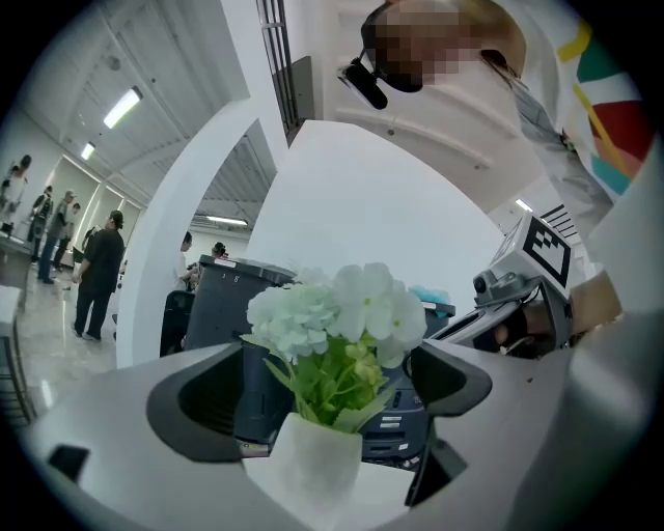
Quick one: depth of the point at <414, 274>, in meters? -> That's 1.60 m.
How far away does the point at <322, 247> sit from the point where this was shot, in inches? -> That's 63 in.
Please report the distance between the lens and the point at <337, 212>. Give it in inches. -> That's 67 in.
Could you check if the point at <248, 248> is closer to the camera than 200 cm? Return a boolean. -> true
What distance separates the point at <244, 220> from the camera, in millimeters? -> Estimated at 3336 mm.
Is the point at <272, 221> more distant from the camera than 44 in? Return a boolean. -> true
